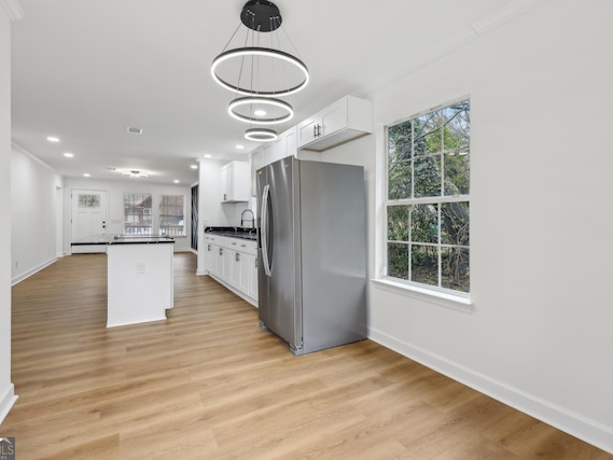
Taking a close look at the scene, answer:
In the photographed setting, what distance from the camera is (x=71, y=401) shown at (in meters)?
1.91

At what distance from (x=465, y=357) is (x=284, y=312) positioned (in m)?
1.55

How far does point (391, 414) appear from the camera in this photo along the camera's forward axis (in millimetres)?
1919

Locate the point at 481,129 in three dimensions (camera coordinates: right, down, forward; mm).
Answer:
(1279, -738, 2248)

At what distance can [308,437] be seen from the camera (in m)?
1.68

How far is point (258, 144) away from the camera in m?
5.36

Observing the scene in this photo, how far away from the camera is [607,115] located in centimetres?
169

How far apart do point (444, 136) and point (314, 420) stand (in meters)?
2.41

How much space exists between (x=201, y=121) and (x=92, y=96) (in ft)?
4.32

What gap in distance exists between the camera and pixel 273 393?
2.10 m

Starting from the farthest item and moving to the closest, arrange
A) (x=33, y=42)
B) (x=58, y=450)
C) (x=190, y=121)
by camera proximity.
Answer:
(x=190, y=121), (x=33, y=42), (x=58, y=450)

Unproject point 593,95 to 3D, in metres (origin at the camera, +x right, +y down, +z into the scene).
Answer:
(1.59, -0.75, 1.74)

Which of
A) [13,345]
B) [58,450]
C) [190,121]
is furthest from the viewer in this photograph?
[190,121]

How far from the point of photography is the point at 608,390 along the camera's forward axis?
1686 mm

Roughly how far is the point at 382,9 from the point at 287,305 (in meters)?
2.49

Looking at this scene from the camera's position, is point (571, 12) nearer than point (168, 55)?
Yes

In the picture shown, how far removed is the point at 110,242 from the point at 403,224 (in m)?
3.27

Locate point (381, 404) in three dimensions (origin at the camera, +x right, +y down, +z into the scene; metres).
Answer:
(0.50, 1.18, 2.02)

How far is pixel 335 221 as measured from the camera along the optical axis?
298 cm

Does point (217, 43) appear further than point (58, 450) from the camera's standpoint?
Yes

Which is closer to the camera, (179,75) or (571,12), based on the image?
(571,12)

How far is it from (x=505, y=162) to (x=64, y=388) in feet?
11.6

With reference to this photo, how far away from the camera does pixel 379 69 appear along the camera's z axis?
9.27 feet
